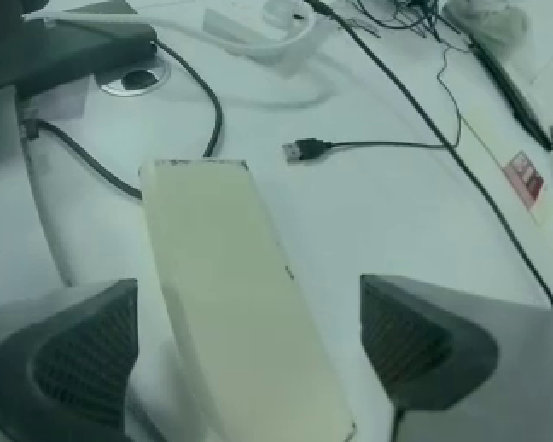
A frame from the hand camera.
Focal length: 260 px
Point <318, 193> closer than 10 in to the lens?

Yes

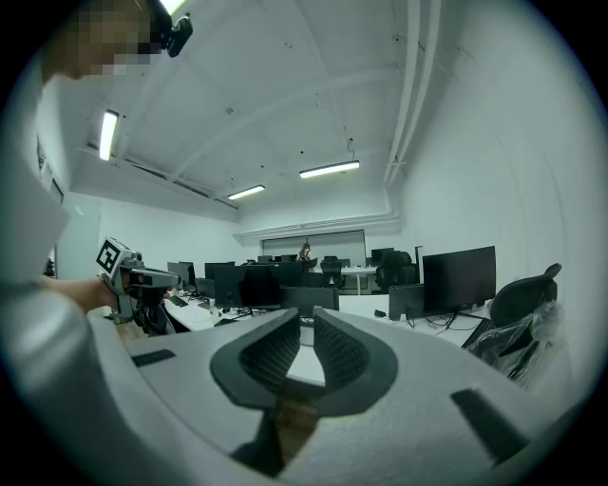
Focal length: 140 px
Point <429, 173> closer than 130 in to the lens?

Yes

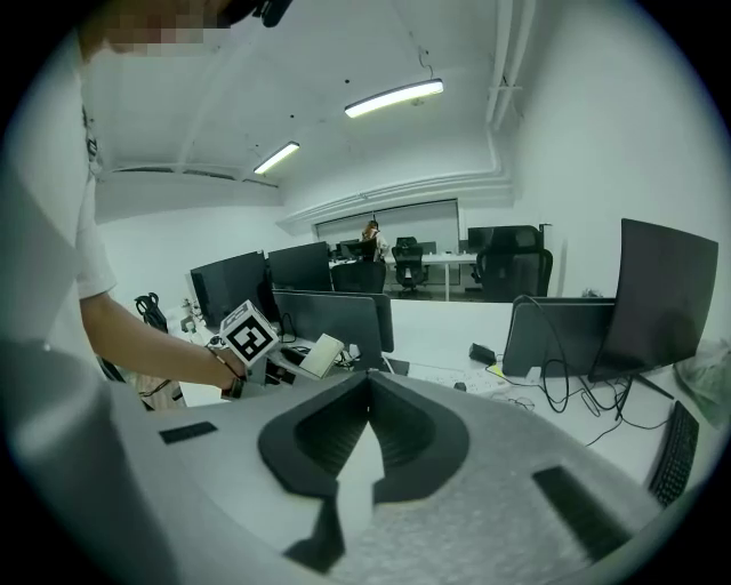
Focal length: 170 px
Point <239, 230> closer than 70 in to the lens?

No

